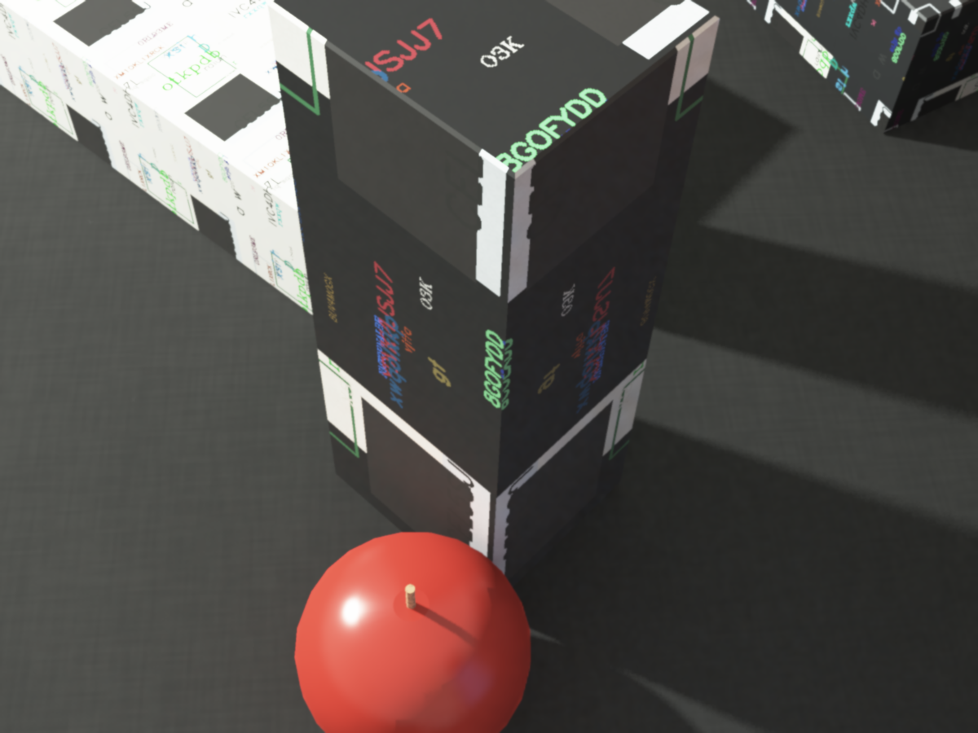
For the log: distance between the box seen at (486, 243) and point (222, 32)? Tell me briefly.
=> Just about 25 cm.
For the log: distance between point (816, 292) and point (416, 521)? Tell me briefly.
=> Just about 19 cm.
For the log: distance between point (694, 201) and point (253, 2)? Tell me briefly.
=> Just about 19 cm.
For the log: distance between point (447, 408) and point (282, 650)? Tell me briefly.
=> Just about 12 cm.
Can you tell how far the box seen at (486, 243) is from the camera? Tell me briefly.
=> Maybe 28 cm.
